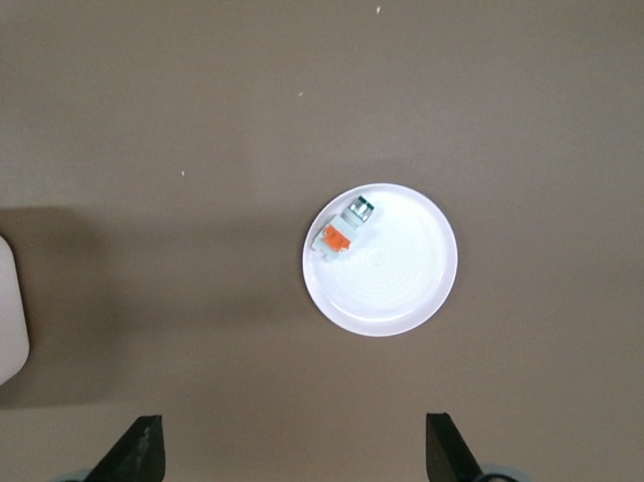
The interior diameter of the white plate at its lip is 17.6 centimetres.
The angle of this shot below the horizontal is 84 degrees.
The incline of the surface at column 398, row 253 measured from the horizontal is 1 degree.
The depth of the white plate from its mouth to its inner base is 1.6 centimetres.
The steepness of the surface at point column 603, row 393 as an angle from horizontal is 0 degrees.
